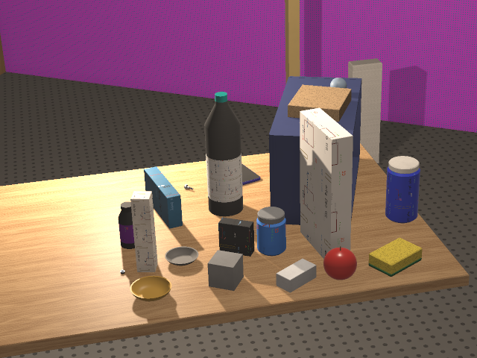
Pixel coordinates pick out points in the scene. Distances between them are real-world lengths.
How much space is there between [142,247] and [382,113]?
2987mm

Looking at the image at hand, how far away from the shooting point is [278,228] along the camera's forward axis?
87.10 inches

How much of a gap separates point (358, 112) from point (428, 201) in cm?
164.5

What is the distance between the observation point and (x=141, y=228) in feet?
7.054

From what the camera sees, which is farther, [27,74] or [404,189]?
[27,74]

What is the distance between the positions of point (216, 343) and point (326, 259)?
1264 millimetres

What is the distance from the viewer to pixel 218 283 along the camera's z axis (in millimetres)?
2126

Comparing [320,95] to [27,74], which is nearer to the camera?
[320,95]

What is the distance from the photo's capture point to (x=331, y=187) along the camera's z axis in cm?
210.6

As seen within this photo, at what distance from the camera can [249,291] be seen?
2.115 metres

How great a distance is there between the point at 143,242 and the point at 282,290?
12.91 inches

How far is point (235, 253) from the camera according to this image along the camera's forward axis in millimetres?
2145

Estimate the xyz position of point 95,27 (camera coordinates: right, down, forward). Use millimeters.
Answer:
(-800, -846, 5429)

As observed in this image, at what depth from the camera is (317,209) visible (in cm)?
220.9

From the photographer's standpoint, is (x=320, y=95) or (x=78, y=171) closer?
(x=320, y=95)

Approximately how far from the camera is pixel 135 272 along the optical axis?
7.224 feet

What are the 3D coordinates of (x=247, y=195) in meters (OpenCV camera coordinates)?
(0.022, 0.044, 2.523)
